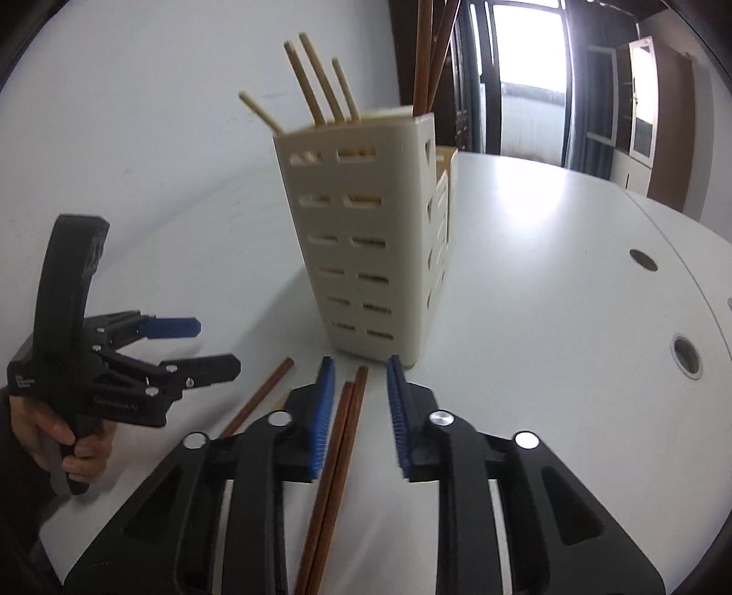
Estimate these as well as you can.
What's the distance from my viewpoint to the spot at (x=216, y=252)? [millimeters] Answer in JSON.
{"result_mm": 366}

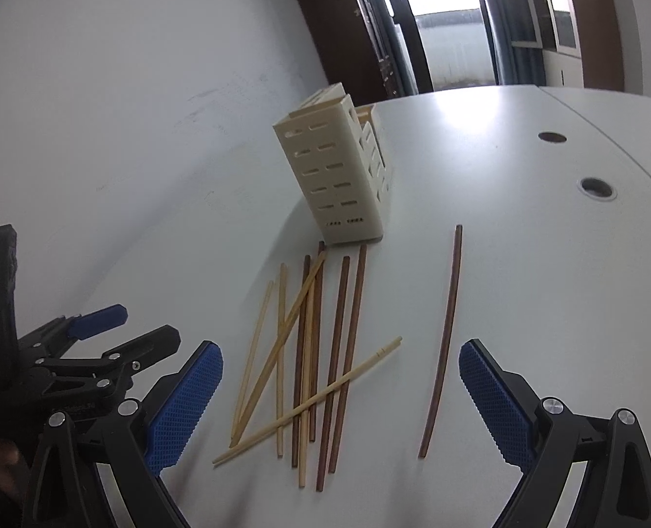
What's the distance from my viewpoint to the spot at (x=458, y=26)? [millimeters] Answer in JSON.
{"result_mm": 1945}

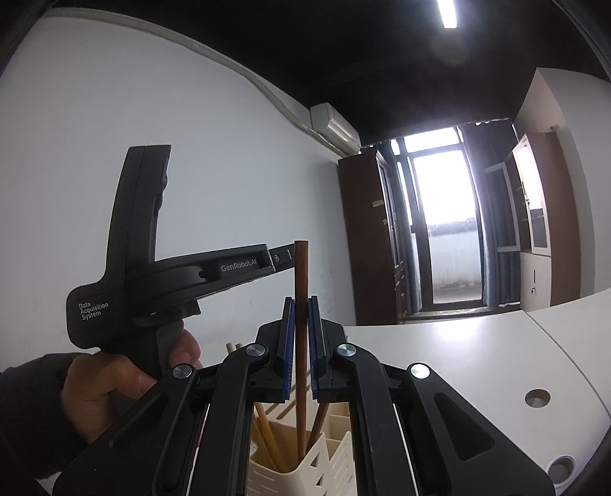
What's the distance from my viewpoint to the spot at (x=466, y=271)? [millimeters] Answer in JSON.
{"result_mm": 2382}

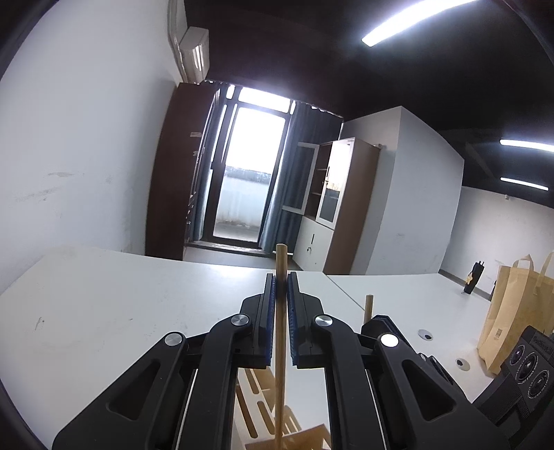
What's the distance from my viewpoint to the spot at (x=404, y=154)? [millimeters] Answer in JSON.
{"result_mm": 1778}

